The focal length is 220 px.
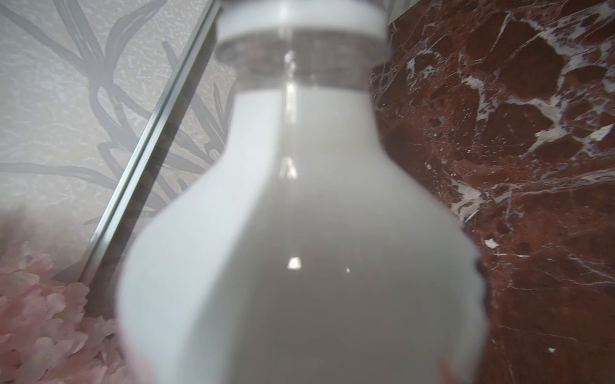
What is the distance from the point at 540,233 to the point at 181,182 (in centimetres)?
63.3

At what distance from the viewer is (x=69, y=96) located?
435 mm

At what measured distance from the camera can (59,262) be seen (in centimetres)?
41.4

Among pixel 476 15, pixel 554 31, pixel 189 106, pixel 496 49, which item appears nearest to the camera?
pixel 554 31

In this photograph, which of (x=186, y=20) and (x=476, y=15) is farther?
(x=186, y=20)

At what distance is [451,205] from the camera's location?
0.959 ft

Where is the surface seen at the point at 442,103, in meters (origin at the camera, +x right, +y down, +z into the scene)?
(0.224, -0.134, 0.356)

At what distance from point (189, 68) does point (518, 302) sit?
698 millimetres

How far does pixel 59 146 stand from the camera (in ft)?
1.390

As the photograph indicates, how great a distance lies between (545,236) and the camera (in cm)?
21.3

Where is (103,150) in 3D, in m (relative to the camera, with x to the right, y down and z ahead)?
(-0.431, -0.081, 0.459)

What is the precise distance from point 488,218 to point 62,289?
1.938ft

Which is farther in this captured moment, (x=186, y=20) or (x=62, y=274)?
(x=186, y=20)

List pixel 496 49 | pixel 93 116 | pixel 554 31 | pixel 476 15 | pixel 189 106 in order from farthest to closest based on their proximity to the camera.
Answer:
pixel 189 106 → pixel 93 116 → pixel 476 15 → pixel 496 49 → pixel 554 31

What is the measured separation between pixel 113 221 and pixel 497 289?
2.054 ft

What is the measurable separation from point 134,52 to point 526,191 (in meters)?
0.750

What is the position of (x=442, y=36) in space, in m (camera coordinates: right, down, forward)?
(0.256, -0.272, 0.405)

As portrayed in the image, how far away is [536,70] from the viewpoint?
26.6 cm

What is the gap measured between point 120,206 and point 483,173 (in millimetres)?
631

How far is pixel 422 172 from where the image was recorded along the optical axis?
1.126 ft

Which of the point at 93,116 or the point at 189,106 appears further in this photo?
the point at 189,106

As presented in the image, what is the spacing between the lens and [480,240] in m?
0.253

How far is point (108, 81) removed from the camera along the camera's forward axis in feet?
1.539
